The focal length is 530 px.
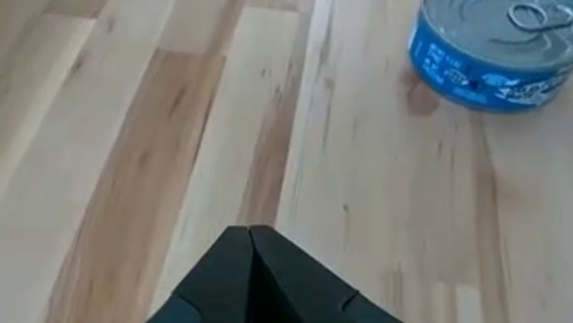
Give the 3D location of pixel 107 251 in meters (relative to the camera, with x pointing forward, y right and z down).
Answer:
(0.228, -0.079, 0.040)

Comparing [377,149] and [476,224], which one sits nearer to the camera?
[476,224]

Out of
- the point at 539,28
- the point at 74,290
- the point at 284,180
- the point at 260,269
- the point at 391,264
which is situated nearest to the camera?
the point at 260,269

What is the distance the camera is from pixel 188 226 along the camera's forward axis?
0.786 feet

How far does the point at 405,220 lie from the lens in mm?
252

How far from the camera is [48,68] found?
11.49 inches

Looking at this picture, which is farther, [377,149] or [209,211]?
[377,149]

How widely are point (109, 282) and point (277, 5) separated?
20.4 centimetres

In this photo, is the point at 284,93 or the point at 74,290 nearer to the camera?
the point at 74,290

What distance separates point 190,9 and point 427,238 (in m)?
0.198

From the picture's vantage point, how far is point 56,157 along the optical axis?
0.256m

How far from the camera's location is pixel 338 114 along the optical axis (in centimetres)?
28.8

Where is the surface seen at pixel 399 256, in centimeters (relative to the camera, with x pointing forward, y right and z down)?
(24.1, 4.7, 4.1)

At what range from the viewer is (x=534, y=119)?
11.66 inches

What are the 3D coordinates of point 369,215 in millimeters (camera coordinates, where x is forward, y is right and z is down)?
(252, 37, 24)

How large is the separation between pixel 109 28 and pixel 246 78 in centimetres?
9.4

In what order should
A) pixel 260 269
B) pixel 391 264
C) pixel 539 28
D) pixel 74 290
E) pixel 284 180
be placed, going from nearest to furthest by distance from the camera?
pixel 260 269, pixel 74 290, pixel 391 264, pixel 284 180, pixel 539 28

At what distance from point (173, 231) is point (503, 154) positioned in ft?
0.544

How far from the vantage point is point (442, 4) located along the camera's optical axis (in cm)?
30.0

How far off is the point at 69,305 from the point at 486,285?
6.84 inches

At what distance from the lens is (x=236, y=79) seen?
298 millimetres

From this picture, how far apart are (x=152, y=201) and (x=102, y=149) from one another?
42 mm

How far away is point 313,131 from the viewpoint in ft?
0.919
